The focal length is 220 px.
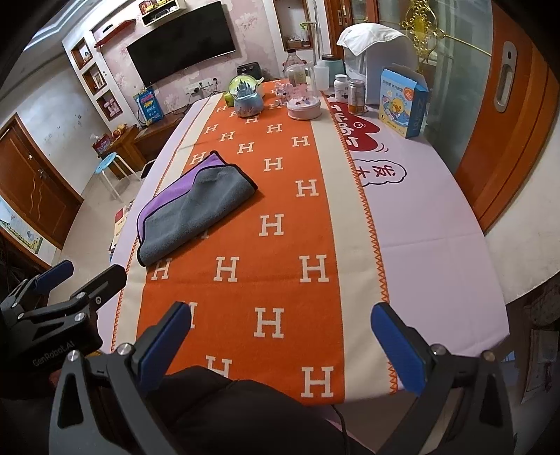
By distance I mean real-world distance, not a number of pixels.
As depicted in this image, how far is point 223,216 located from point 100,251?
6.738ft

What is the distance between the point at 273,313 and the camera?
0.310m

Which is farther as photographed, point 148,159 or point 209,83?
point 148,159

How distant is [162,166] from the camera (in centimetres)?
59.5

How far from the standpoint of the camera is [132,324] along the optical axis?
33.2 centimetres

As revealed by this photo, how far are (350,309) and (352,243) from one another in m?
0.112

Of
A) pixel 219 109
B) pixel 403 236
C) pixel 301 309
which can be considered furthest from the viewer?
pixel 219 109

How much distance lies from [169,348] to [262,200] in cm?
37.2

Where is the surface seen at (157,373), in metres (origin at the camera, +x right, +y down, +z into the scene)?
(-0.053, 0.057, 0.068)

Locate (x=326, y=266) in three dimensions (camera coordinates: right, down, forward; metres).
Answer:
(0.071, 0.041, 0.333)

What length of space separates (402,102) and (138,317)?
31.20 inches

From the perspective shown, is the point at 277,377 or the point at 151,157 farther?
the point at 151,157

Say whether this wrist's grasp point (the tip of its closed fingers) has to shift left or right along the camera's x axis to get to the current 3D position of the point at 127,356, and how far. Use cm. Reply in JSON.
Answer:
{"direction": "left", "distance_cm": 6.3}

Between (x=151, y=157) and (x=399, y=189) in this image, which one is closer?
(x=399, y=189)

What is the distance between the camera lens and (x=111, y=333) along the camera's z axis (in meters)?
0.326

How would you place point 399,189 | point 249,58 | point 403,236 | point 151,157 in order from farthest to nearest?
point 151,157 → point 249,58 → point 399,189 → point 403,236

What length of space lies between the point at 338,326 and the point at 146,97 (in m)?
2.794

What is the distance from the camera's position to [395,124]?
47.5cm

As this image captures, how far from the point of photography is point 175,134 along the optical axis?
2.330 feet

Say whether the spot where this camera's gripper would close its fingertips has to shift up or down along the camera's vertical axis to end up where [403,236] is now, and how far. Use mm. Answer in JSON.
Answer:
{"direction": "up", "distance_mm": 44}

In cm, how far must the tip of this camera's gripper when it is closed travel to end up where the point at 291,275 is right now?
20.8

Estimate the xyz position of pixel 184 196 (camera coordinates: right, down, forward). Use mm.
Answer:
(-230, -105, 469)

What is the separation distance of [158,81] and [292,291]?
2.601m

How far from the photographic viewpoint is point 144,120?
1925 millimetres

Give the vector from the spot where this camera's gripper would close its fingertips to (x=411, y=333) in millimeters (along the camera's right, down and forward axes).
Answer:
(58, 6, -52)

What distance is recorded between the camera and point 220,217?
0.411 meters

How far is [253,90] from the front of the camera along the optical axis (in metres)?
0.578
